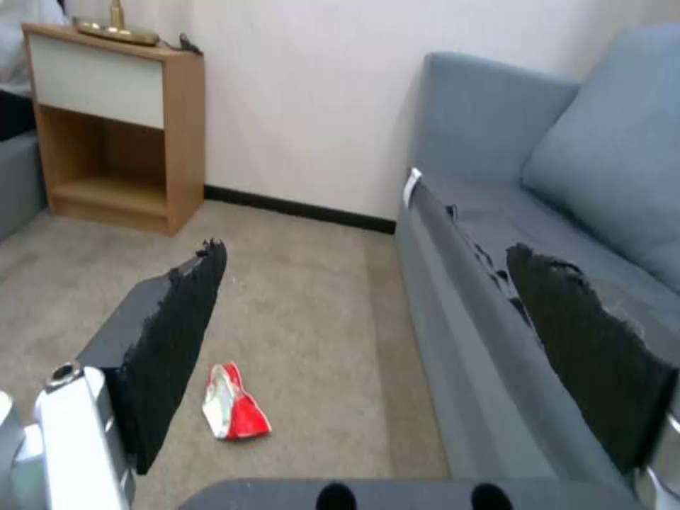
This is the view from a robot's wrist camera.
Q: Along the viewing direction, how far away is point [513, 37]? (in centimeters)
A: It's roughly 126.9 centimeters from the lens.
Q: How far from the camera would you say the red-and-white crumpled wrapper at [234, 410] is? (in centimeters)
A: Looks like 64.4 centimeters.
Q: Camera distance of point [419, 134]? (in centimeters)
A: Around 124.8 centimeters.
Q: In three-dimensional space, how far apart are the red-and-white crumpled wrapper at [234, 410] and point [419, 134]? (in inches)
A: Around 37.3 inches.
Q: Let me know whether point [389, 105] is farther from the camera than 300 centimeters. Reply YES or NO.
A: NO
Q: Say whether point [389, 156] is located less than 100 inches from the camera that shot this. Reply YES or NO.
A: YES
